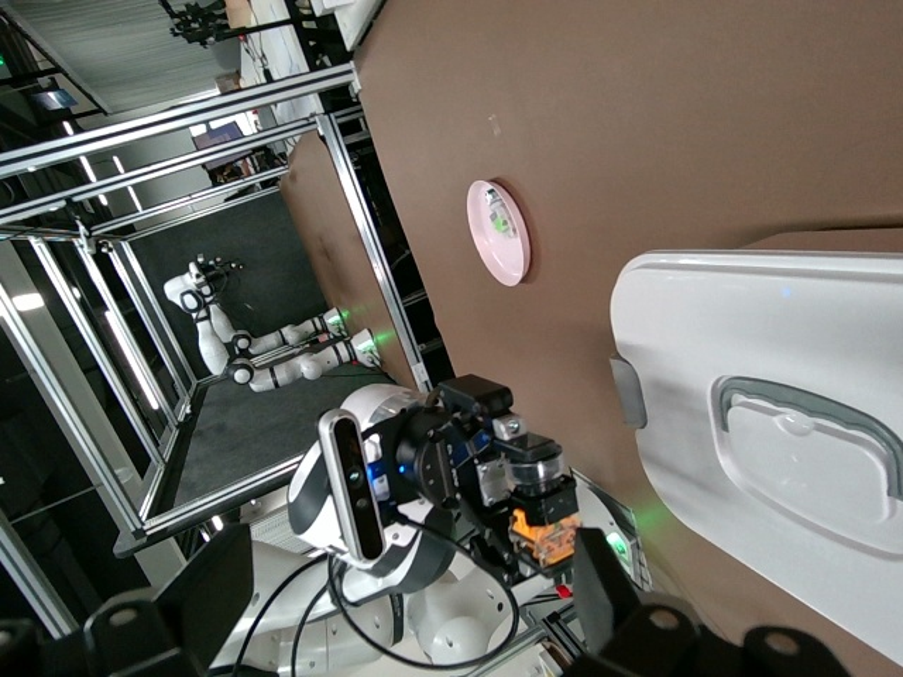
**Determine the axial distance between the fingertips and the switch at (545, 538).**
157 mm.

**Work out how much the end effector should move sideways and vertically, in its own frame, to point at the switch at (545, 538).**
67 mm to the right, then 79 mm down.

